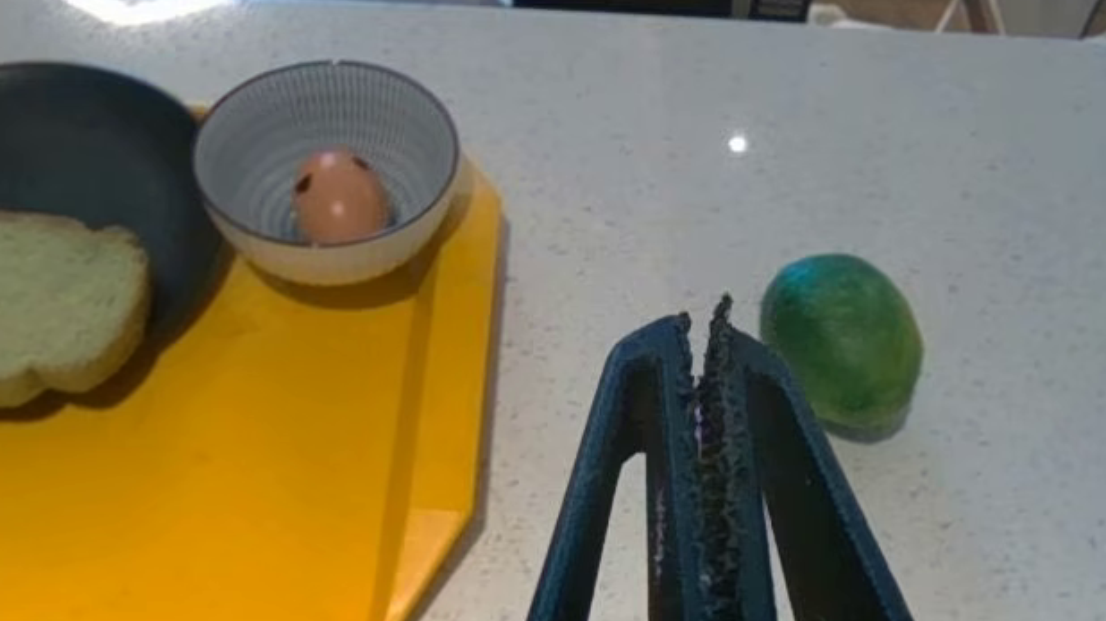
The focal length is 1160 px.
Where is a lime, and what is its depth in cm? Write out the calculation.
Pixel: (843, 339)
Endpoints: (792, 262), (904, 417)
Span in pixels = √((904 − 792)² + (417 − 262)²) = 191 px
Physical span ≈ 8.2 cm
Distance from the camera = focal length × physical span ÷ span in pixels = 1160 × 8.2 ÷ 191 = 49.8 cm
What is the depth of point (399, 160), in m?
0.545
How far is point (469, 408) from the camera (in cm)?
48.0
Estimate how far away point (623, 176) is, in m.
0.600
